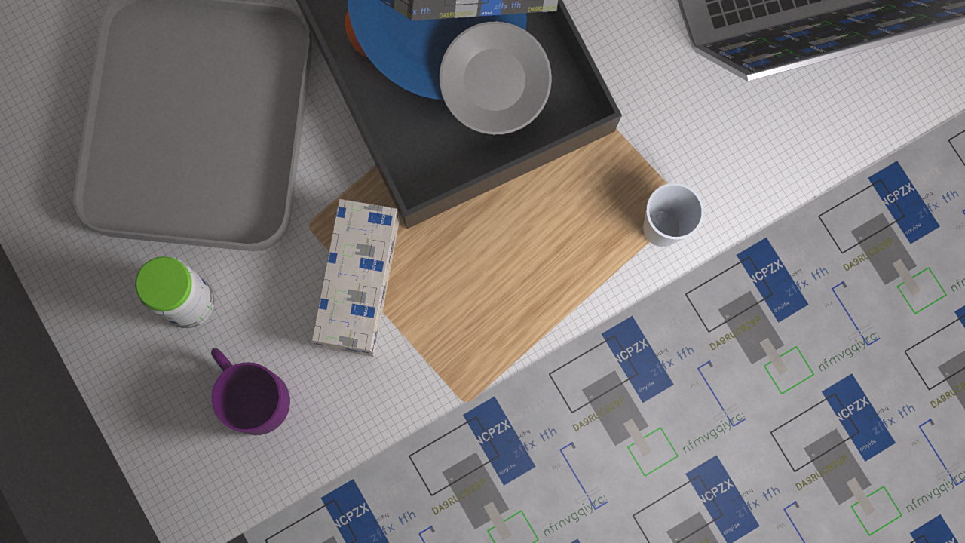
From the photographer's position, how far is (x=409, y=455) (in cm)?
225.0

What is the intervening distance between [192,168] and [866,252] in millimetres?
1239

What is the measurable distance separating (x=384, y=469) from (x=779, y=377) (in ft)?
2.312

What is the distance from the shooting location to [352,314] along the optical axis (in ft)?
5.217

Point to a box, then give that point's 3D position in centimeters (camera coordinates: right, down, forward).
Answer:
[356, 277], at (-15.4, 0.8, 159.8)

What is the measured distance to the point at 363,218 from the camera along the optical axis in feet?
5.284

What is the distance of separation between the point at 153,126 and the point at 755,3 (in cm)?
80.4

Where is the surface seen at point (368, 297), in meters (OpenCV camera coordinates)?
(-0.139, 0.032, 1.594)

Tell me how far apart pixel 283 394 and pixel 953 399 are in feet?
4.187

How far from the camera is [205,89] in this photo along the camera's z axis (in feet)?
5.596

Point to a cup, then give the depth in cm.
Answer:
[672, 214], 168.8 cm

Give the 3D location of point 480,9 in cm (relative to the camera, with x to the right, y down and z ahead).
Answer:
(-0.2, -30.5, 152.4)

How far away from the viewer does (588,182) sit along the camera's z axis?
169.8 centimetres

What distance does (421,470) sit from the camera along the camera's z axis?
2.246 metres

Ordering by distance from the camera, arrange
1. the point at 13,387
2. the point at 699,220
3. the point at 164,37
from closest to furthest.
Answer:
the point at 13,387
the point at 699,220
the point at 164,37

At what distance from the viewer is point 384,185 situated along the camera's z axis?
1.692 meters

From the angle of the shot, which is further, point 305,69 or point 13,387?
point 305,69

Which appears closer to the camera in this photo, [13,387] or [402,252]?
[13,387]

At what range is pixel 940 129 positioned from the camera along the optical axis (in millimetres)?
2369
